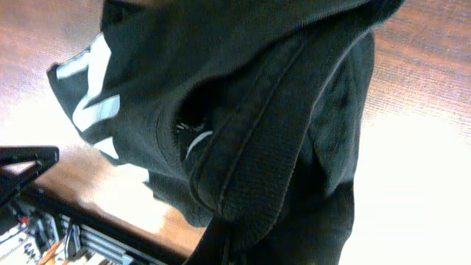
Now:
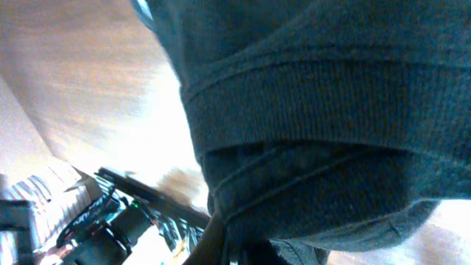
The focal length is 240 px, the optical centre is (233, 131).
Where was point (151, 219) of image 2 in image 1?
[19, 216]
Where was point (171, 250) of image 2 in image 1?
[42, 253]
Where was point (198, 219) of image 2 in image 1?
[85, 216]
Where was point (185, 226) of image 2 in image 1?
[66, 224]
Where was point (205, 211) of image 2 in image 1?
[96, 208]
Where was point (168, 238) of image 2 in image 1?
[40, 238]
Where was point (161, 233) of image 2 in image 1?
[32, 233]
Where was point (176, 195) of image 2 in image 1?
[61, 189]
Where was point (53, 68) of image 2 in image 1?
out of view
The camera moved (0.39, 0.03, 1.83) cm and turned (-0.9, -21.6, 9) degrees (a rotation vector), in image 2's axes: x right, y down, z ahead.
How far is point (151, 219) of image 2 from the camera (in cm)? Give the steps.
In image 1: (19, 216)
Lens distortion: small
With the camera's turn undone = (19, 216) rotated by (0.9, 21.6, -9) degrees = (157, 215)
Shift in x = 157 - 151 = 6 px, too small to triangulate
Depth ~ 47.2 cm
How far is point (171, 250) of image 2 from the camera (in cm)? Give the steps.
In image 1: (42, 253)
Lens distortion: small
With the camera's turn undone = (42, 253) rotated by (0.9, 21.6, -9) degrees = (177, 245)
Shift in x = 177 - 171 = 6 px, too small to triangulate
Depth ~ 47.8 cm
